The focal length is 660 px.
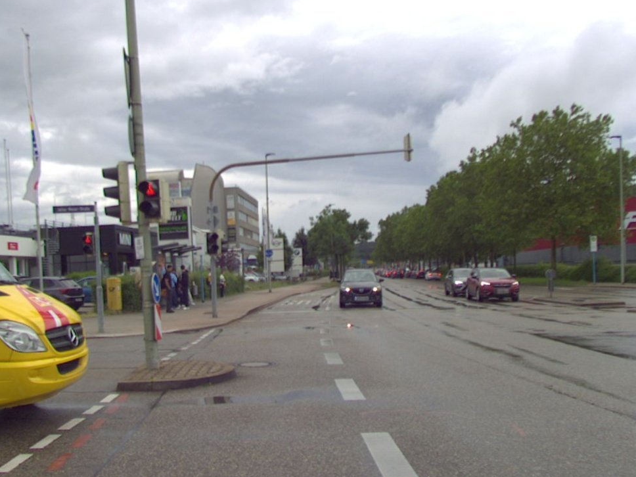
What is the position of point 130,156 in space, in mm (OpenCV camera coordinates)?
(-2705, -1143, 9336)

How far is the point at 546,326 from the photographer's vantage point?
15.7 meters

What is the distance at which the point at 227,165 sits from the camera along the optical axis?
75.0ft

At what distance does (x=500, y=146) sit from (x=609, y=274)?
1329 cm

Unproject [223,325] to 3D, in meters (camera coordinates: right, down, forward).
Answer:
(-2.91, 2.61, 19.96)

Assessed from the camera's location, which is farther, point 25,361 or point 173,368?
point 173,368

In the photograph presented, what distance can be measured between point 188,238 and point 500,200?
87.2 feet

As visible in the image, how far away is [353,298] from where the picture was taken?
28.2 m

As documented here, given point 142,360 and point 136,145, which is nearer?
point 136,145

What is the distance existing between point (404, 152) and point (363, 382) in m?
16.0

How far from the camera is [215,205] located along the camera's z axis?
23.0 metres

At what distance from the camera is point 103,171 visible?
366 inches

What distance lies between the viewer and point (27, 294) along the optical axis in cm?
716

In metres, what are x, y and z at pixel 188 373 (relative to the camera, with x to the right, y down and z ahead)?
(-1.71, 1.73, 8.46)

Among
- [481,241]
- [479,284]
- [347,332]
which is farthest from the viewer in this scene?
[481,241]

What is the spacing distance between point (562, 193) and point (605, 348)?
142ft

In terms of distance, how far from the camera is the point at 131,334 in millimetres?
17252

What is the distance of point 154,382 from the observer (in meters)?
8.26

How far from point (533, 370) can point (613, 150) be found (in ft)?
174

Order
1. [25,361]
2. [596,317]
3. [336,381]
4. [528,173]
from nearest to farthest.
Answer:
[25,361] → [336,381] → [596,317] → [528,173]

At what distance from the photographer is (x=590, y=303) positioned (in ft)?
85.6

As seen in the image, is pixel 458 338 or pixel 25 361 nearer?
pixel 25 361

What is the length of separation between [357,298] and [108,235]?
38.4 metres
